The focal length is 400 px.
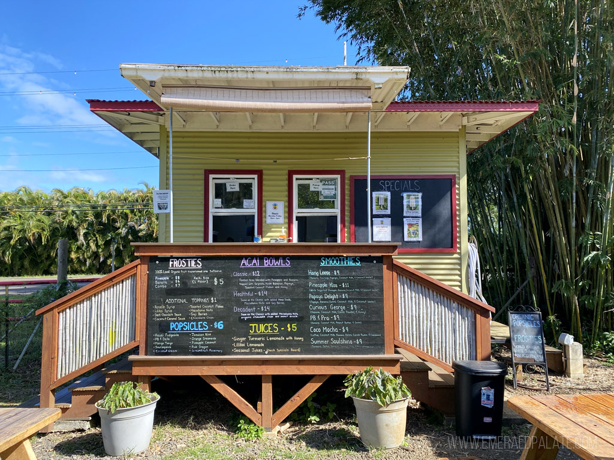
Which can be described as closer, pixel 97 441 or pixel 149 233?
pixel 97 441

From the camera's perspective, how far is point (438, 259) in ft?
20.7

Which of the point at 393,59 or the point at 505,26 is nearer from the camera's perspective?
the point at 505,26

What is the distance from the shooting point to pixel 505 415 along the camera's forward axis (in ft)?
14.3

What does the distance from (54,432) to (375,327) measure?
3.53 m

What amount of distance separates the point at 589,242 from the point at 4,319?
31.3 feet

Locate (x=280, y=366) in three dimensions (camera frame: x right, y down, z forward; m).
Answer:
(-0.28, 1.46, 4.31)

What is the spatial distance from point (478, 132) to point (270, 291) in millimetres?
4591

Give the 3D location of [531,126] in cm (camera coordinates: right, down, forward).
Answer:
(365, -168, 656)

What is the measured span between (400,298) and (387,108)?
2694mm

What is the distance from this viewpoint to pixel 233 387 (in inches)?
216

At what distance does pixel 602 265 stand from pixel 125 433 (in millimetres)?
7038

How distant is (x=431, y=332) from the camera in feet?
14.3

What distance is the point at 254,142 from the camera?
21.0 feet

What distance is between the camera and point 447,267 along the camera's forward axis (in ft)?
20.7

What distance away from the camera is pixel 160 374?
4270mm

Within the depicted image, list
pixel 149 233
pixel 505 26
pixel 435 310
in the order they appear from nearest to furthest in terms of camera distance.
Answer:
pixel 435 310 → pixel 505 26 → pixel 149 233

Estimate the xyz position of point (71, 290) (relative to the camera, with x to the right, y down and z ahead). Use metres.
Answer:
(-4.52, 1.16, 7.76)

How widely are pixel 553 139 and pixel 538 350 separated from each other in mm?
3372

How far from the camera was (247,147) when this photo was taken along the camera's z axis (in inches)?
251

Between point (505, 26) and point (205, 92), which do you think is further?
point (505, 26)

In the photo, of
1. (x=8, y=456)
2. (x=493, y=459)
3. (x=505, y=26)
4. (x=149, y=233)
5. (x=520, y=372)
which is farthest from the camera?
(x=149, y=233)

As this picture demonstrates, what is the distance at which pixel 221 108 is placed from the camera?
4875mm
